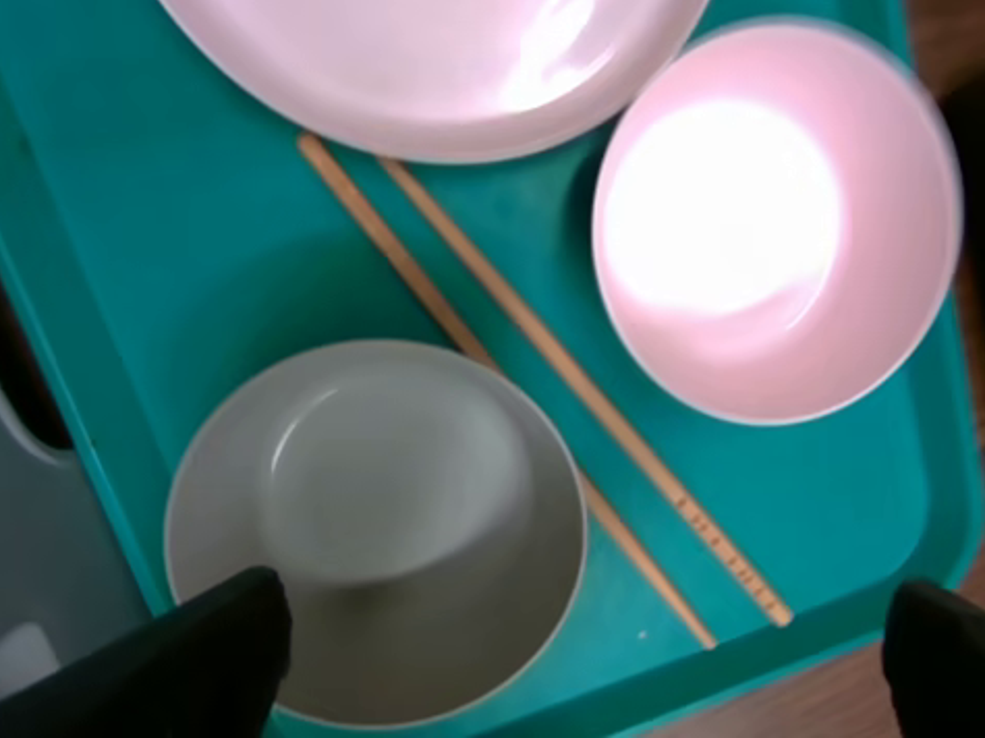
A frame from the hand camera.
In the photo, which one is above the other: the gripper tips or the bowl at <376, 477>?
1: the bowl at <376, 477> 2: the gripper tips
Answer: 1: the bowl at <376, 477>
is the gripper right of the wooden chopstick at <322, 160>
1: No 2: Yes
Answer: 2: Yes
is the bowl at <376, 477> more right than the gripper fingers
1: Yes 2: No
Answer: 2: No
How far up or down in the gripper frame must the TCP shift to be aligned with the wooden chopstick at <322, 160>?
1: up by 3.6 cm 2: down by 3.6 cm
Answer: 1: up by 3.6 cm
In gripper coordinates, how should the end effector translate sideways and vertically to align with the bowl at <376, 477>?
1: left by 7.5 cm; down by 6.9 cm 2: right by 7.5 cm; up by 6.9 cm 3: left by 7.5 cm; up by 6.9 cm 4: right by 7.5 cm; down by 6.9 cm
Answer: 1: left by 7.5 cm; down by 6.9 cm
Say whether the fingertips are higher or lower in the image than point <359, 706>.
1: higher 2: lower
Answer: 1: higher
